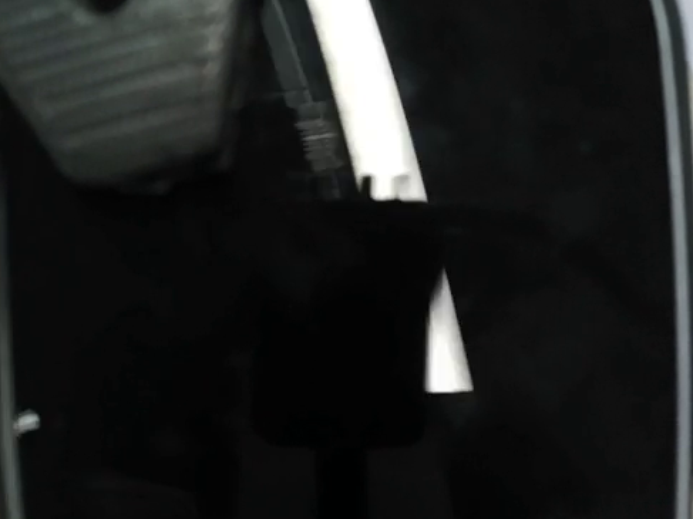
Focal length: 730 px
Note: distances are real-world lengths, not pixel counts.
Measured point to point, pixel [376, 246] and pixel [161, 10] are 3.0 centimeters apart.
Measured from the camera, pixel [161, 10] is 6.1 centimeters away.
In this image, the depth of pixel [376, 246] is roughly 7.1 centimeters.
